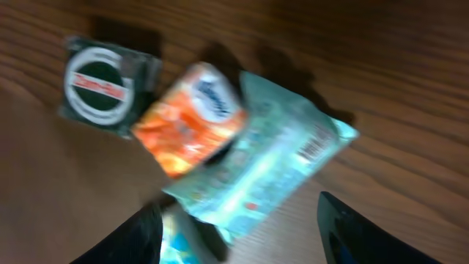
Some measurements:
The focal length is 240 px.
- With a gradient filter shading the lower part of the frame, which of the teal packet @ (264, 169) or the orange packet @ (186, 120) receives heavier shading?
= the teal packet
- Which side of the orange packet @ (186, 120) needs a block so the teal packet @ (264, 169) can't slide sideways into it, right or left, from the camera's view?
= right
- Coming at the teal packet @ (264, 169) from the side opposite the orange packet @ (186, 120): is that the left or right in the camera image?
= right
